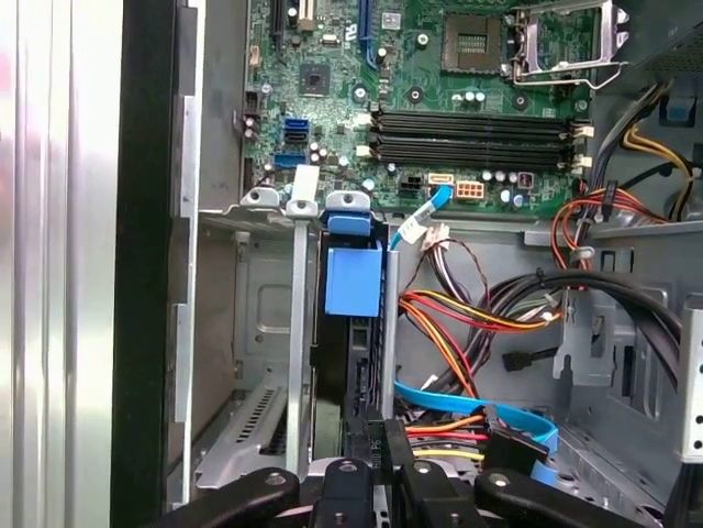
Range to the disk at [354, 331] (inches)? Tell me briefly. It's roughly 7.0 inches from the lens.
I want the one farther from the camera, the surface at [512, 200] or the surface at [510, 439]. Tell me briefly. The surface at [512, 200] lies farther out.
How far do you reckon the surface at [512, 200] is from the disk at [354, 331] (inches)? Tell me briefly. About 7.5 inches.
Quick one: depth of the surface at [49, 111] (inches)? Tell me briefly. Approximately 12.9 inches.
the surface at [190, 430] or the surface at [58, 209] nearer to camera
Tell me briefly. Looks like the surface at [190, 430].
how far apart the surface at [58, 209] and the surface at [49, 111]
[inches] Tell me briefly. The distance is about 2.9 inches.
